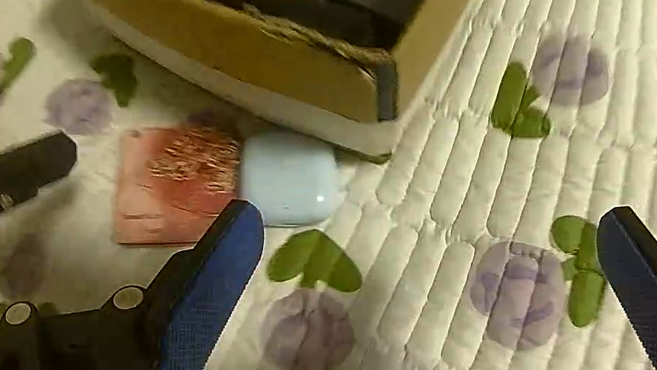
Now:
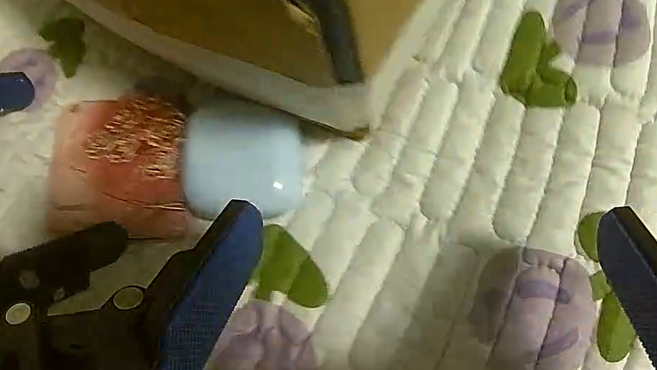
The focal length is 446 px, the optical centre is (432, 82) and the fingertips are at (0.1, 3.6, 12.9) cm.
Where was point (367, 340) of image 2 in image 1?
[392, 316]
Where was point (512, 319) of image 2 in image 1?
[503, 296]
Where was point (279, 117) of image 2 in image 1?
[317, 144]
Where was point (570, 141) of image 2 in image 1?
[545, 163]
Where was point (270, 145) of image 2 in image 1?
[314, 167]
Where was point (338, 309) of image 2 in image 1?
[368, 292]
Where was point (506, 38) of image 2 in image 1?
[495, 83]
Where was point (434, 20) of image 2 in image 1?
[439, 69]
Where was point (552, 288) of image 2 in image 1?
[533, 272]
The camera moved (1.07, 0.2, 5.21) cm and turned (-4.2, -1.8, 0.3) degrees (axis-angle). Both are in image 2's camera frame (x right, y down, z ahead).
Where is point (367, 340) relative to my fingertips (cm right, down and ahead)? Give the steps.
In image 1: (392, 316)
Lens distortion: too large to triangulate
Depth by eye ≈ 13.1 cm
Right of the camera ≈ -2.2 cm
Down from the camera ≈ 8.7 cm
Offset = (right, down, depth) - fingertips = (-2.2, 8.7, 13.1) - (0.1, 3.6, 12.9) = (-2.3, 5.1, 0.2) cm
If I closed now, would that point be between the fingertips? no
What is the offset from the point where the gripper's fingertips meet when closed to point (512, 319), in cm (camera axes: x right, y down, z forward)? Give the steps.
In image 1: (503, 296)
Lens distortion: large, but it has little effect on this depth
With the camera's turn undone = (503, 296) rotated by (4.2, 1.8, -0.3) degrees = (516, 258)
Parallax in y = 258 - 319 = -61 px
Pixels from centre = 258 - 82 = 176 px
Depth = (focal length · move down - pixels from centre · move ahead) / parallax = (446 · 0.2 - 176 · 5.21) / (-61) = (89.2 - 916.96) / (-61) = -827.76 / (-61) = 13.6 cm
Right of the camera ≈ 2.8 cm
Down from the camera ≈ 8.2 cm
Offset = (right, down, depth) - fingertips = (2.8, 8.2, 13.6) - (0.1, 3.6, 12.9) = (2.7, 4.6, 0.7) cm
If I closed now, would that point be between the fingertips? no
